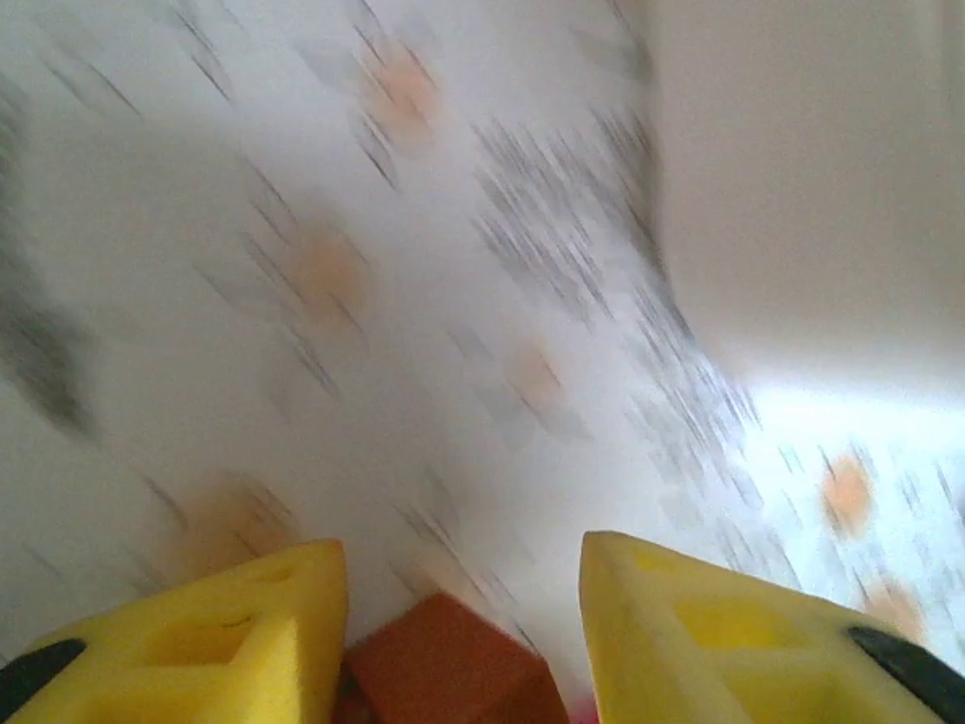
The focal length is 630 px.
Operator: Aligning with the brown block at pixel (x=437, y=666). Lateral correction? Vertical correction in cm?
Robot: Adjust 0.4cm to the left and 0.6cm down.
